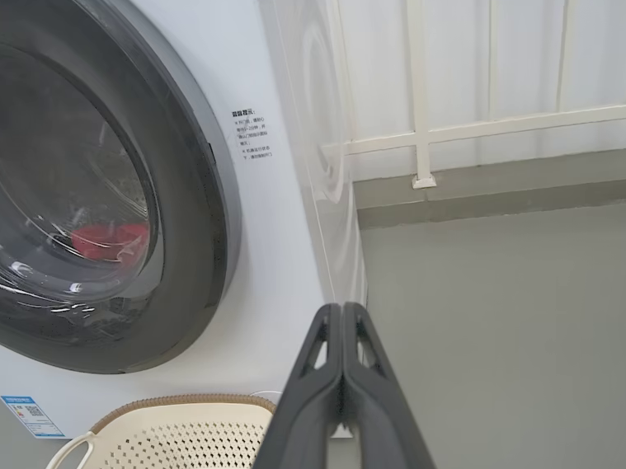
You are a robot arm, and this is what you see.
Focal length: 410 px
Q: Distance from camera to point x=473, y=245 minus distance to point x=96, y=306: what is it? (in centimeters)
A: 55.6
